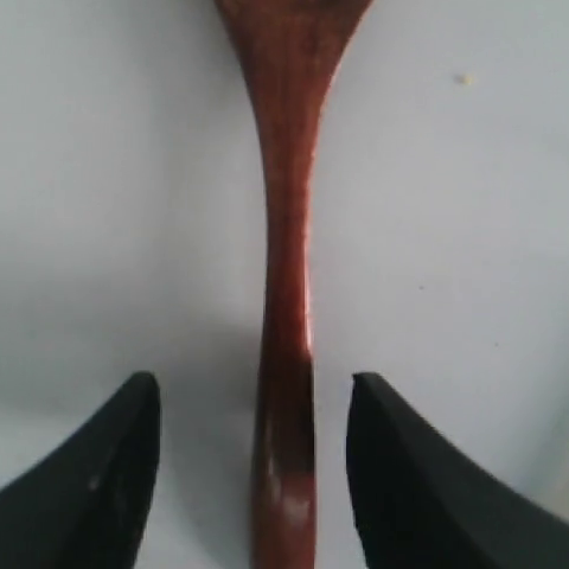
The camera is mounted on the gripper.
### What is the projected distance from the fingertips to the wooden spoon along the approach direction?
around 1.4 centimetres

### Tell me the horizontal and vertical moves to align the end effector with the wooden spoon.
right: 0.6 centimetres, up: 7.2 centimetres

